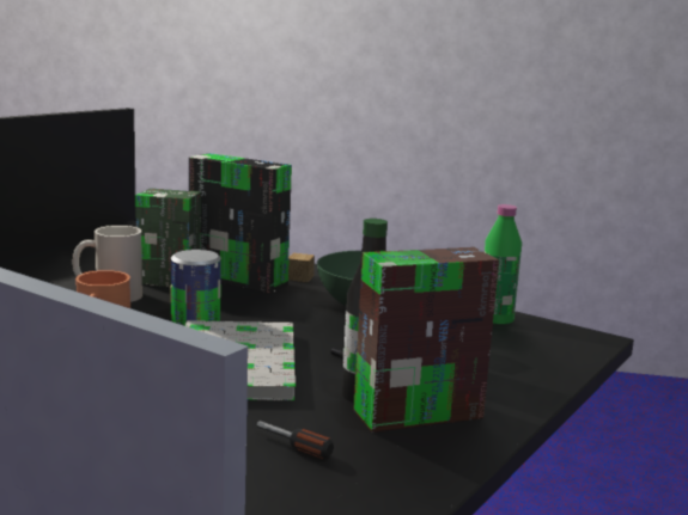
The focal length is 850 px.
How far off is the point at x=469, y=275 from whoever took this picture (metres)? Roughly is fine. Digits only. 1.0
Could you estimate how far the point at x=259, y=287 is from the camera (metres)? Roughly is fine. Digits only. 1.5
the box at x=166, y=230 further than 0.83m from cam yes
